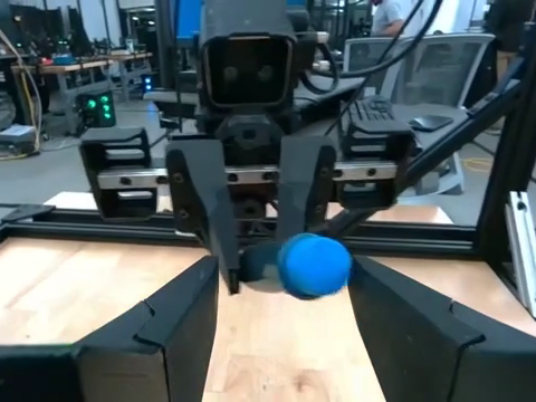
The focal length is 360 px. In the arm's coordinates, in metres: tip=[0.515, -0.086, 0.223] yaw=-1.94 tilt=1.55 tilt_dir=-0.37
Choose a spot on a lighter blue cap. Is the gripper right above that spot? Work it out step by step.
Lighter blue cap: pixel (313, 265)
Going straight down, the gripper lands at: (281, 268)
Offset right in the image: about 0.007 m
Offset up in the image: about -0.010 m
Image right, in the arm's axes = (cos(yaw), sin(yaw)) = (cos(-1.94), sin(-1.94)) = (-0.361, -0.933)
Image up, in the arm's axes = (-sin(yaw), cos(yaw)) = (0.933, -0.361)
Move = offset right * image right + offset up * image up = 0.007 * (-0.361, -0.933) + (-0.010) * (0.933, -0.361) = (-0.012, -0.003) m
Target = tip + move = (0.515, -0.086) + (-0.012, -0.003) = (0.503, -0.089) m
Length of the move = sqrt((-0.012)^2 + (-0.003)^2) = 0.012 m
Lined up (within 0.02 m)? 0.012 < 0.02, so yes
